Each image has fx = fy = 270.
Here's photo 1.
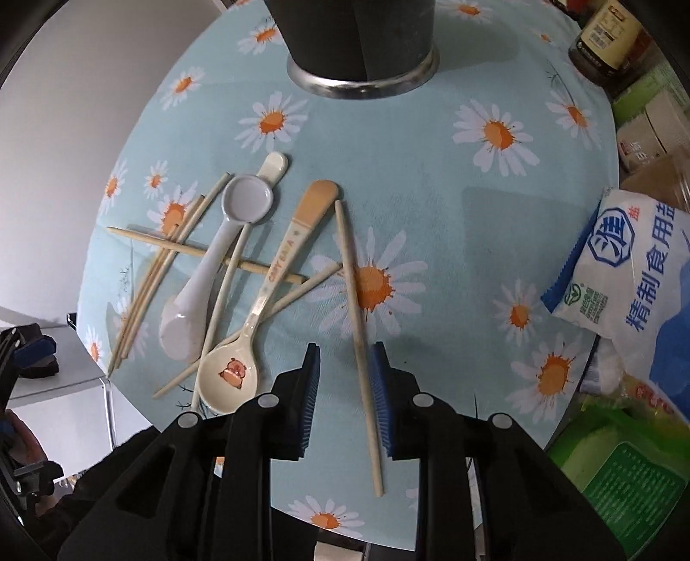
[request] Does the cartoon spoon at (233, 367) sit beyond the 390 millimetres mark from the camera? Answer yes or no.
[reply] no
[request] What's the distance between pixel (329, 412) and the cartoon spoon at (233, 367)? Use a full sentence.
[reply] Measured point to point, pixel (329, 412) and the cartoon spoon at (233, 367) are 68 millimetres apart.
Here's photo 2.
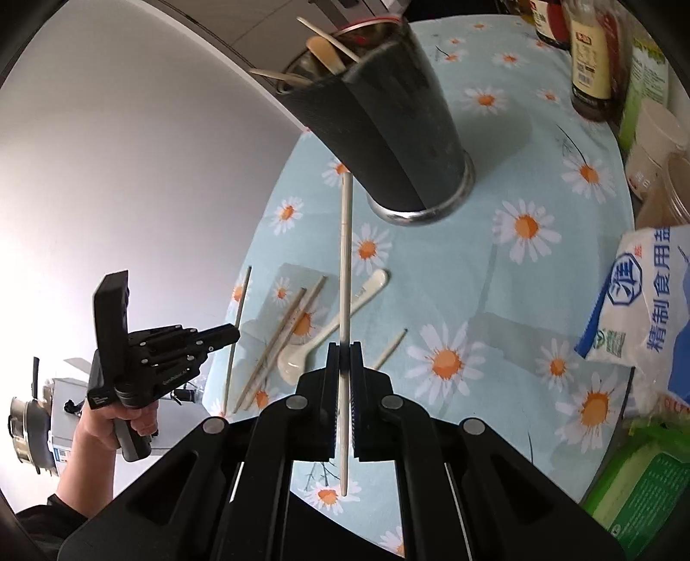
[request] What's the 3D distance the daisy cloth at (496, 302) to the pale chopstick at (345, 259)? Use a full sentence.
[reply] Going straight from the daisy cloth at (496, 302) to the pale chopstick at (345, 259) covers 135 millimetres.
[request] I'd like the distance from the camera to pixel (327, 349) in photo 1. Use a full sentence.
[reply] Along the camera's viewing axis, pixel (327, 349) in photo 1 is 147 millimetres out.
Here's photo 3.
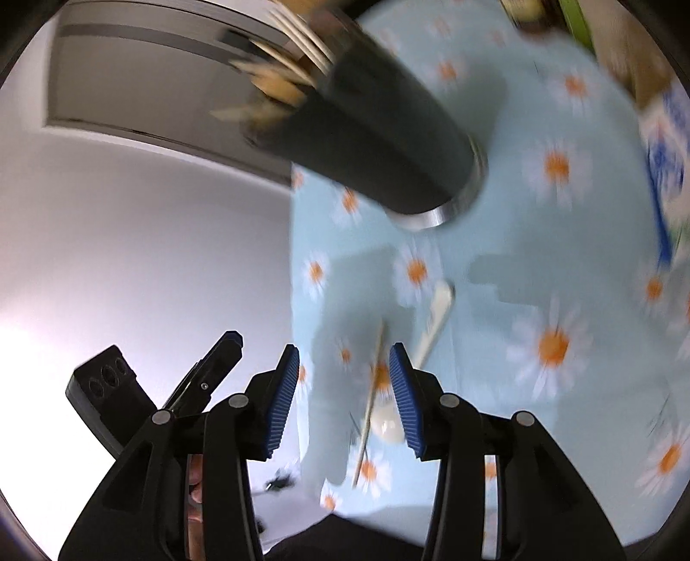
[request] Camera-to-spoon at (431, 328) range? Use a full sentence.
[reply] Judging by eye, the spoon at (431, 328) is 217 millimetres from the camera.
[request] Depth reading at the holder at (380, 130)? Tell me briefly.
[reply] The holder at (380, 130) is at a depth of 134 millimetres.
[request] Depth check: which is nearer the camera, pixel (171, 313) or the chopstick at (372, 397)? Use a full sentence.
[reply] Comparing pixel (171, 313) with the chopstick at (372, 397), the nearer to the camera is the chopstick at (372, 397).
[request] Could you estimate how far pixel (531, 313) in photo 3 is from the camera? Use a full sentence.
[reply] Pixel (531, 313) in photo 3 lies at roughly 156 millimetres from the camera.
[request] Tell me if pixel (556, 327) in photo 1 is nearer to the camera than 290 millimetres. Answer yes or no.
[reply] yes
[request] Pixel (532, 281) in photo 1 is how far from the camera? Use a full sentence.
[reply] Measured from the camera, pixel (532, 281) in photo 1 is 127 millimetres away.
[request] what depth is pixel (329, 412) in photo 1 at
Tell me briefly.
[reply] Pixel (329, 412) in photo 1 is at a depth of 146 millimetres.
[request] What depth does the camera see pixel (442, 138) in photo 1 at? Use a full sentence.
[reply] Pixel (442, 138) in photo 1 lies at roughly 137 millimetres from the camera.
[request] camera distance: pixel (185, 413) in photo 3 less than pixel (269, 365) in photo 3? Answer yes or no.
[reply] yes
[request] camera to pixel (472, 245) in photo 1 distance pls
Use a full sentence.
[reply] Measured from the camera, pixel (472, 245) in photo 1 is 134 millimetres away.
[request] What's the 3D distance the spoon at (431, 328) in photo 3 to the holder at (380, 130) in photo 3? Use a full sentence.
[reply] The actual distance between the spoon at (431, 328) in photo 3 and the holder at (380, 130) in photo 3 is close to 162 millimetres.
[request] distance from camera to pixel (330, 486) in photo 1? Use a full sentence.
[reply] The camera is separated from pixel (330, 486) in photo 1 by 145 millimetres.
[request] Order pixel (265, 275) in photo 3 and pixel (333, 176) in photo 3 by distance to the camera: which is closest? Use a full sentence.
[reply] In the depth comparison of pixel (265, 275) in photo 3 and pixel (333, 176) in photo 3, the closer one is pixel (333, 176) in photo 3.
